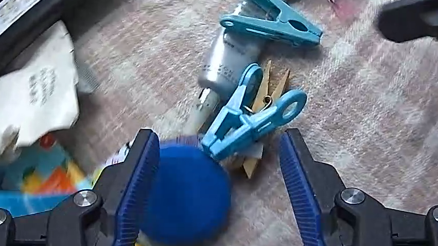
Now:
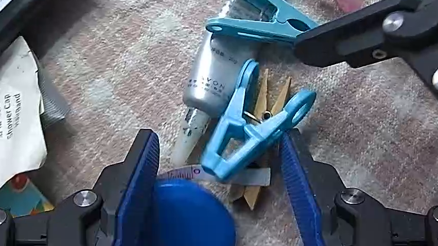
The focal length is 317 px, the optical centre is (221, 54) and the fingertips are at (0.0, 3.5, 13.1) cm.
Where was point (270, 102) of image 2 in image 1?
[270, 89]
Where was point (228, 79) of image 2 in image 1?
[237, 67]
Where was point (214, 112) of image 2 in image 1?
[224, 94]
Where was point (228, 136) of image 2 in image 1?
[226, 122]
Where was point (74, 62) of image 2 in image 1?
[105, 47]
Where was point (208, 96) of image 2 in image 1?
[219, 79]
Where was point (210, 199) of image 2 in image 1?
[213, 164]
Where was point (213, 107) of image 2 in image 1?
[223, 89]
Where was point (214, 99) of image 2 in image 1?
[224, 82]
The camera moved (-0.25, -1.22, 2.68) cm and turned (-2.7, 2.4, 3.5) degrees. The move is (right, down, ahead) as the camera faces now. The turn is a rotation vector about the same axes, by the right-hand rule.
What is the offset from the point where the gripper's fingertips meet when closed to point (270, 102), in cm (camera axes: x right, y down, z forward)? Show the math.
In image 1: (270, 89)
Lens distortion: small
Corrected for the turn = (270, 89) rotated by (2.7, -2.4, -3.5) degrees = (258, 71)
Parallax in y = 71 - 102 = -31 px
Pixels from centre = 71 - 54 = 17 px
Depth = (focal length × move down - pixels from centre × move ahead) / parallax = (317 × (-1.22) - 17 × 2.68) / (-31) = (-386.74 - 45.56) / (-31) = -432.3 / (-31) = 13.9 cm
Right of the camera = (x - centre x) × depth / focal length = (270 - 221) × 13.9 / 317 = 2.1 cm
Down from the camera = (y - centre y) × depth / focal length = (102 - 54) × 13.9 / 317 = 2.1 cm
Offset = (right, down, depth) - fingertips = (2.1, 2.1, 13.9) - (0.0, 3.5, 13.1) = (2.1, -1.4, 0.8) cm
If I closed now, would that point be between the fingertips? maybe
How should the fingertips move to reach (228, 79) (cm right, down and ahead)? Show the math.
In image 1: (237, 67)
Lens distortion: small
Corrected for the turn = (237, 67) rotated by (2.7, -2.4, -3.5) degrees = (224, 51)
Parallax in y = 51 - 79 = -28 px
Pixels from centre = 51 - 54 = -3 px
Depth = (focal length × move down - pixels from centre × move ahead) / parallax = (317 × (-1.22) - (-3) × 2.68) / (-28) = (-386.74 - (-8.04)) / (-28) = -378.7 / (-28) = 13.5 cm
Right of the camera = (x - centre x) × depth / focal length = (228 - 221) × 13.5 / 317 = 0.3 cm
Down from the camera = (y - centre y) × depth / focal length = (79 - 54) × 13.5 / 317 = 1.1 cm
Offset = (right, down, depth) - fingertips = (0.3, 1.1, 13.5) - (0.0, 3.5, 13.1) = (0.3, -2.4, 0.4) cm
If I closed now, would that point be between the fingertips? no
